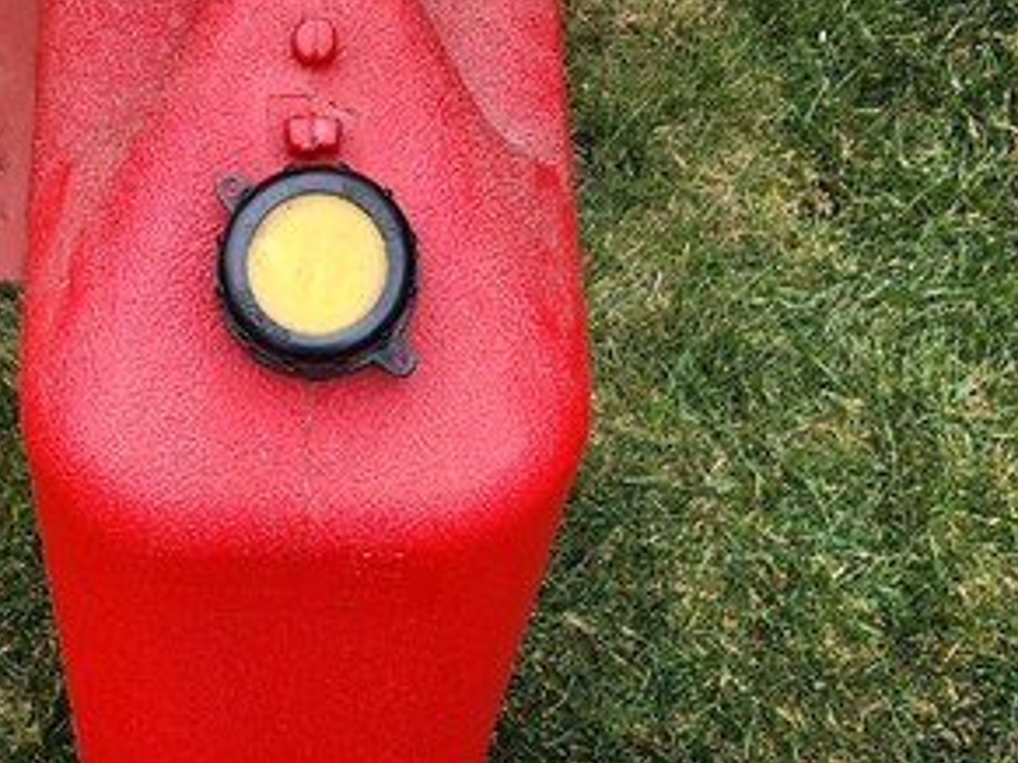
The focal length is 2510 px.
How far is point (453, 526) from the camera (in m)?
0.791
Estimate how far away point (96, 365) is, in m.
0.791
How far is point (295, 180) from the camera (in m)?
0.763
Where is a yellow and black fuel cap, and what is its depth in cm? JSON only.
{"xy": [316, 271], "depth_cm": 75.9}
